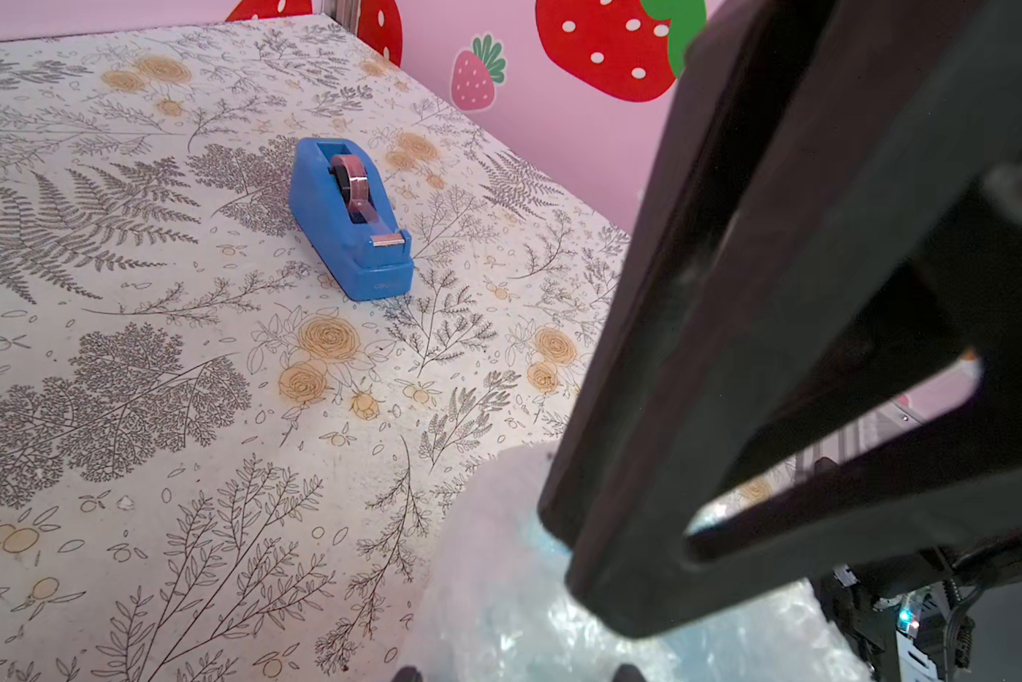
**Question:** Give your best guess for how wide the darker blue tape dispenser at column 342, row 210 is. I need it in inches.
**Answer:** ~2.5 in.

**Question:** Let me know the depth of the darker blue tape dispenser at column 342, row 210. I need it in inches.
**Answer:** ~13.0 in.

